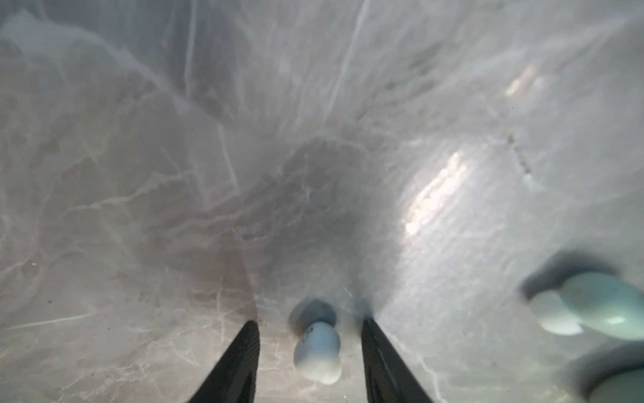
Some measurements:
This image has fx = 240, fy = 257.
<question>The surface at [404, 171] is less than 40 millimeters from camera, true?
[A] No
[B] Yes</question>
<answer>A</answer>
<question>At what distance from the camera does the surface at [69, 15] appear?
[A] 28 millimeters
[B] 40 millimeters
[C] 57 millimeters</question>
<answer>C</answer>
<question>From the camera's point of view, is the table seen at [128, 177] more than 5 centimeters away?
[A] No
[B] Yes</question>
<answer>B</answer>
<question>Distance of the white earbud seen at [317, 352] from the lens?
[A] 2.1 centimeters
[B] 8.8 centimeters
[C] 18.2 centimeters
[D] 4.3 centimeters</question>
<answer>B</answer>
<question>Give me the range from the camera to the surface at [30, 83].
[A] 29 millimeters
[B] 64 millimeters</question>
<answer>B</answer>
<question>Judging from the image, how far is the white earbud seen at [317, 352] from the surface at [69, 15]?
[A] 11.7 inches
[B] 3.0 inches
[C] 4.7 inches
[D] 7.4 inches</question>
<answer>C</answer>
